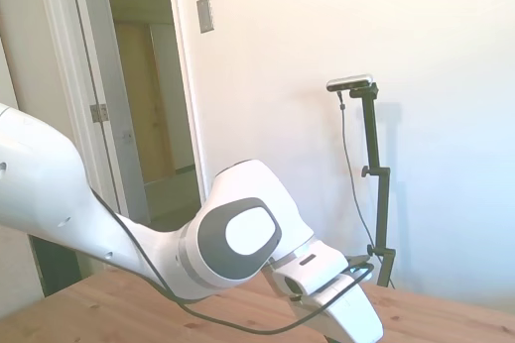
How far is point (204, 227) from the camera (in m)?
0.416
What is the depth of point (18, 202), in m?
0.340
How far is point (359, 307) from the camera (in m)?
0.415
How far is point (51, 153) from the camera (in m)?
0.352
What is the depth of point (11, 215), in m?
0.349
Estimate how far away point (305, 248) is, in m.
0.474
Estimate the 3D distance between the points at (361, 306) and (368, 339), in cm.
3.4
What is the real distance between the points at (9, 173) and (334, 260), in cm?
33.6
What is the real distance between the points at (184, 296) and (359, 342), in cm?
21.3
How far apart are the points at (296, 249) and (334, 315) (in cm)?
9.3
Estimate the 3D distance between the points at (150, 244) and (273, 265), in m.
0.159
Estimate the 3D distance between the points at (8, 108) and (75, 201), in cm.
10.5
